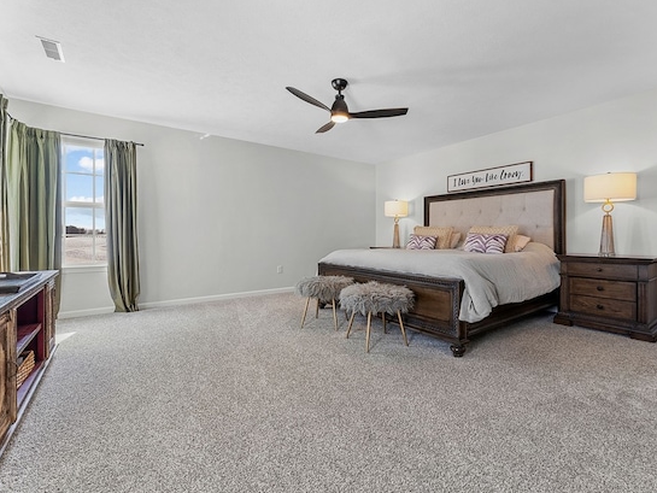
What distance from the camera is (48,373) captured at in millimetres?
2348

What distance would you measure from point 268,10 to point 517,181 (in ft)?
12.1

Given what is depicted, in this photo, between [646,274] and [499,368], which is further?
[646,274]

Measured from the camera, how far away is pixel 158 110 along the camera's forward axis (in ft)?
12.5

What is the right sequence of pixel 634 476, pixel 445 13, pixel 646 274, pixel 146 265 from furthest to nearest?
pixel 146 265
pixel 646 274
pixel 445 13
pixel 634 476

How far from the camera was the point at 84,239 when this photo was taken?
4091 mm

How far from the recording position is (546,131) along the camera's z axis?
12.5 feet

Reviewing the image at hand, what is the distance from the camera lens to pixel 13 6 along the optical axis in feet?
7.00

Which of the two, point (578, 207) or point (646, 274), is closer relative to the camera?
point (646, 274)

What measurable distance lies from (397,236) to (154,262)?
3.87 m

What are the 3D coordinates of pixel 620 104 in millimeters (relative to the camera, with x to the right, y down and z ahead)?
(3156, -1535, 3203)

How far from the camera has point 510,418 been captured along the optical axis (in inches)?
62.8

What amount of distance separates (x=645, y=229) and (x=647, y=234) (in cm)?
5

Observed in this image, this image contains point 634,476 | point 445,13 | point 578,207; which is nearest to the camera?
point 634,476

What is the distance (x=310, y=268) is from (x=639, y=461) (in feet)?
15.4

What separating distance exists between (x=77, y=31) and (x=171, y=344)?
2.52 m

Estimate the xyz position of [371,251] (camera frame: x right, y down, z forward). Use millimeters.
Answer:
(520, 55, 3651)

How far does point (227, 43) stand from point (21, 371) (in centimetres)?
259

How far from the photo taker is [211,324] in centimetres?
349

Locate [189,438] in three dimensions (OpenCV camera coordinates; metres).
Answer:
(-0.65, 0.91, 1.54)

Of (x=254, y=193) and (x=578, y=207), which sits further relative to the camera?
(x=254, y=193)

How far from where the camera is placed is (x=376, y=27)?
7.10 feet

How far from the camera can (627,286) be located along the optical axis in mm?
2811
